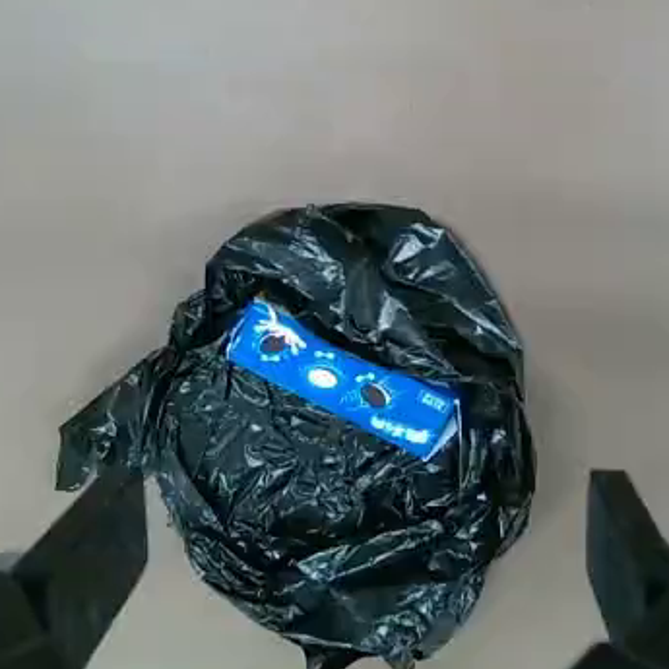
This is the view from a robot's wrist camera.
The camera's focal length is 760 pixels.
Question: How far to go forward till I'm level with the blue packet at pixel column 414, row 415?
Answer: Around 405mm.

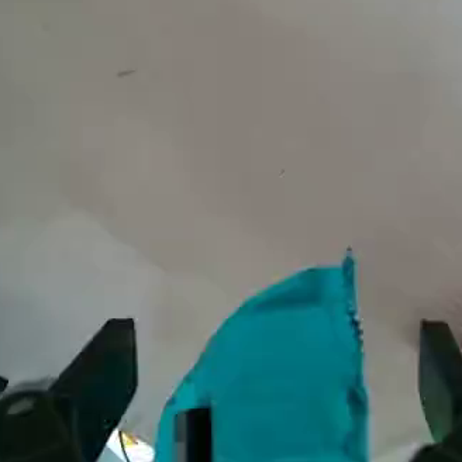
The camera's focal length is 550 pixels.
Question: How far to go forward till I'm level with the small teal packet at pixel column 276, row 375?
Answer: Around 13mm.

